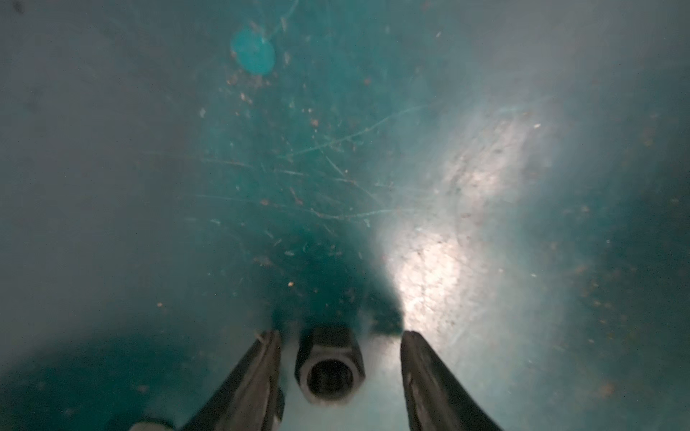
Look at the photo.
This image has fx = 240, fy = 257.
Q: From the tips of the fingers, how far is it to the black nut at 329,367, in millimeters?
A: It measures 9 mm.
